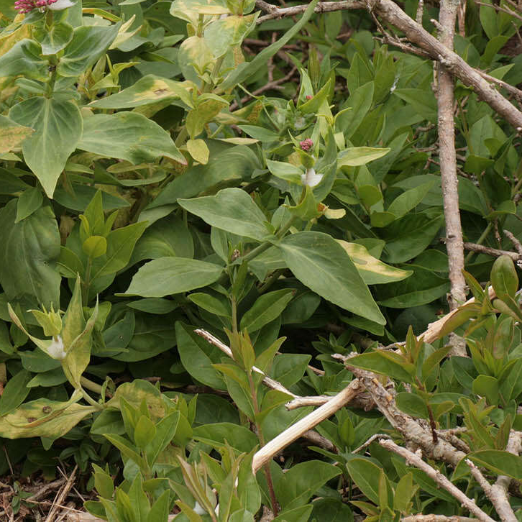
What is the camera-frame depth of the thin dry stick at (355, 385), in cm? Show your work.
Edges: (250, 464), (477, 302)
Real size across the line of sight ≈ 18.6 cm
Apparent size = √((477 − 250)² + (464 − 302)²) = 279 px
Focal length ≈ 3390 px
Depth = focal length × real size ÷ apparent size = 3390 × 18.6 ÷ 279 = 226.0 cm
